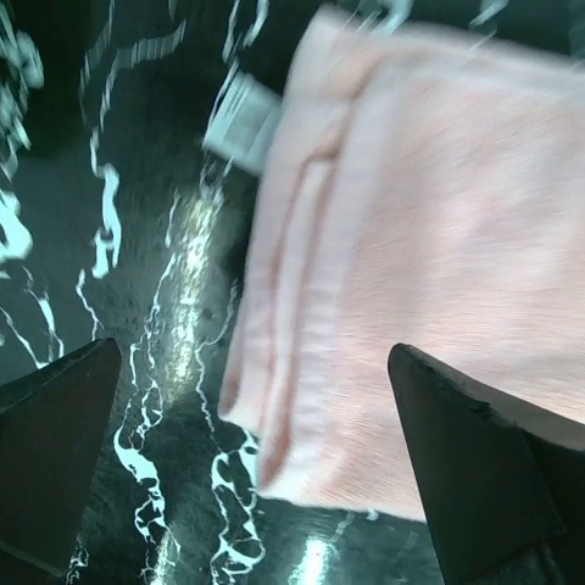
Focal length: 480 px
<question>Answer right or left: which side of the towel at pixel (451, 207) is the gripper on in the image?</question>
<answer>Left.</answer>
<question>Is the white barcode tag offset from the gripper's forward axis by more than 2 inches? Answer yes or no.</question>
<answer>No.</answer>
